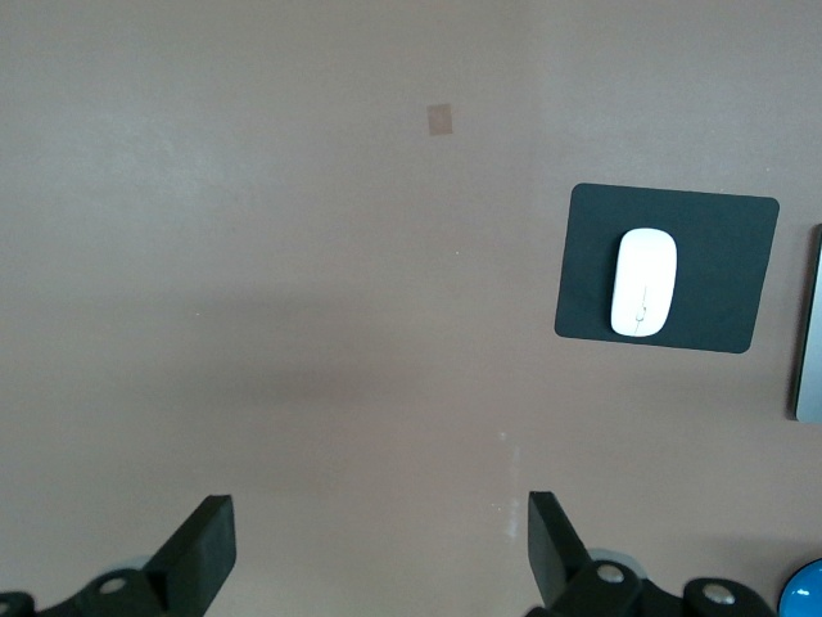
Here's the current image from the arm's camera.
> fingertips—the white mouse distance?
The white mouse is 16.8 inches away.
